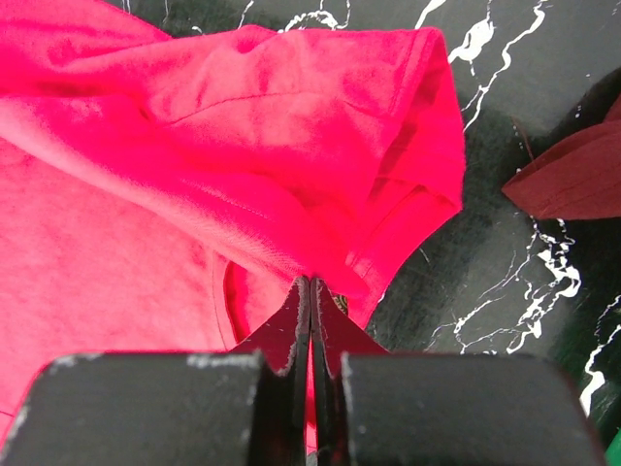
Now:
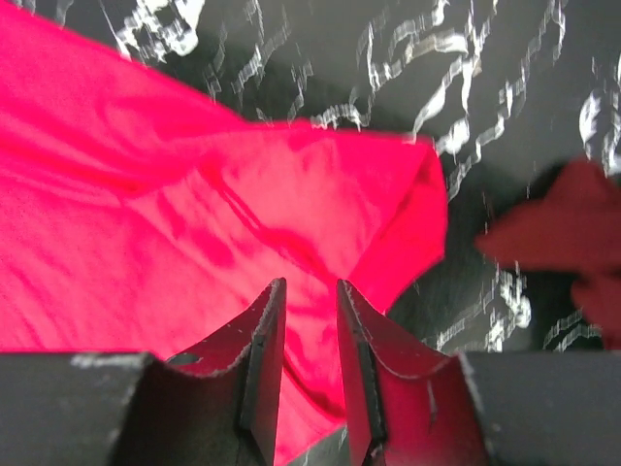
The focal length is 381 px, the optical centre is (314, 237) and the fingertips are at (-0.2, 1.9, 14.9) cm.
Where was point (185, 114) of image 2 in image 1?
[85, 27]
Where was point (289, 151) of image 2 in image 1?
[237, 58]
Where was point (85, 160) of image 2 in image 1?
out of view
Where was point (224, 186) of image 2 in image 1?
[150, 123]
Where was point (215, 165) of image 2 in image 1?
[133, 95]
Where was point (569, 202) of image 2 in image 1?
out of view
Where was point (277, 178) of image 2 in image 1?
[223, 102]
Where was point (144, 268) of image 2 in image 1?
[65, 251]
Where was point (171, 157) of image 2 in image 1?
[71, 88]
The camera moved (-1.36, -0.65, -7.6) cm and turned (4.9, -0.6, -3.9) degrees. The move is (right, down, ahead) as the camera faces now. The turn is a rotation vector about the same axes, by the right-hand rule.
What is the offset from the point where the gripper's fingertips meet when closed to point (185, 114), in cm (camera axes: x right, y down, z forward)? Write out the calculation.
Same point in image 1: (85, 27)
Lens distortion: small
Without the rotation = (85, 27) rotated by (-4.9, 0.6, 3.9) degrees = (113, 55)
Shift in x = 113 − 185 = -72 px
Pixels from centre = 113 − 314 = -201 px
Depth = (focal length × move right − pixels from centre × move ahead) / shift = (381 × (-1.36) − (-201) × (-7.6)) / (-72) = (-518.16 − 1527.6) / (-72) = -2045.76 / (-72) = 28.4 cm
Right of the camera = (x − centre x) × depth / focal length = (185 − 314) × 28.4 / 381 = -9.6 cm
Down from the camera = (y − centre y) × depth / focal length = (114 − 237) × 28.4 / 381 = -9.2 cm
Offset = (right, down, depth) − fingertips = (-9.6, -9.2, 28.4) − (-0.2, 1.9, 14.9) = (-9.4, -11.1, 13.5) cm
Between the fingers? no
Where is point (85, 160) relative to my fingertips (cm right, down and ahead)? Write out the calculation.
Same point in image 1: out of view, so can't triangulate
Depth ≈ 29.9 cm
Right of the camera ≈ -18.2 cm
Down from the camera ≈ -6.1 cm
Offset = (right, down, depth) − fingertips = (-18.2, -6.1, 29.9) − (-0.2, 1.9, 14.9) = (-18.0, -8.0, 15.0) cm
Between the fingers? no
